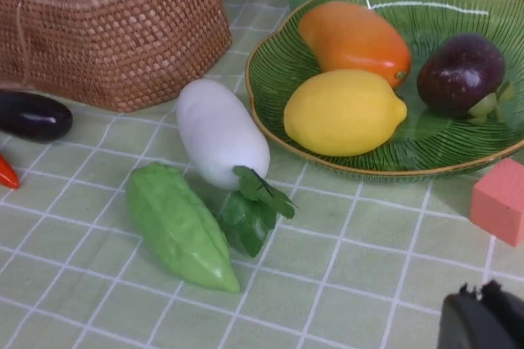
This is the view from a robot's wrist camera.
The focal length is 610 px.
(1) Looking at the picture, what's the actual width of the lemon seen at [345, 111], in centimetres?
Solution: 9.0 centimetres
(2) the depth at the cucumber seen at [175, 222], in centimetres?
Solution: 40.3 centimetres
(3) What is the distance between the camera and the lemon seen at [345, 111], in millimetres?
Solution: 430 millimetres
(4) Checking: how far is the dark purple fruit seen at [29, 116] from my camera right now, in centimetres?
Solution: 52.8 centimetres
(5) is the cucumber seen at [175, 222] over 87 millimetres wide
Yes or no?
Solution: no
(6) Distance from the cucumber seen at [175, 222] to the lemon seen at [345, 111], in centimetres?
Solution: 14.3 centimetres
